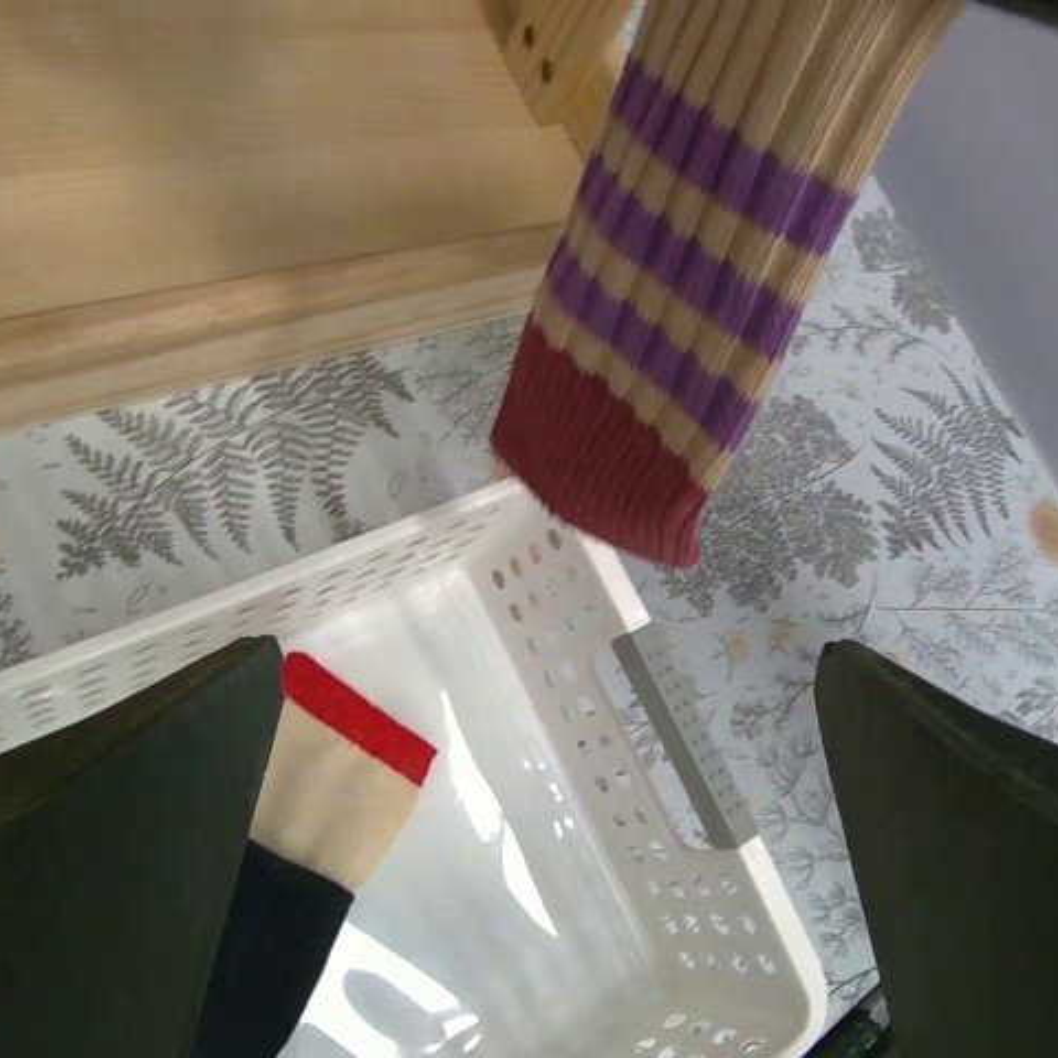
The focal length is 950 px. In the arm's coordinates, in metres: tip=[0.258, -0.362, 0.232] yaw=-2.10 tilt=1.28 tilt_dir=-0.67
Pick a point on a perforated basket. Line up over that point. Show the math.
Perforated basket: at (556, 935)
Spot straight below the gripper: (295, 795)
Gap right in the image ≈ 0.105 m
Gap up in the image ≈ -0.045 m
Image right, in the arm's axes = (cos(yaw), sin(yaw)) = (cos(-2.10), sin(-2.10)) = (-0.505, -0.863)
Image up, in the arm's axes = (-sin(yaw), cos(yaw)) = (0.863, -0.505)
Move = gap right * image right + gap up * image up = 0.105 * (-0.505, -0.863) + (-0.045) * (0.863, -0.505) = (-0.092, -0.068) m
Target = tip + move = (0.258, -0.362) + (-0.092, -0.068) = (0.166, -0.430) m
Length of the move = sqrt((-0.092)^2 + (-0.068)^2) = 0.114 m
Lined up already (within 0.02 m)? 0.114 >= 0.02, so no
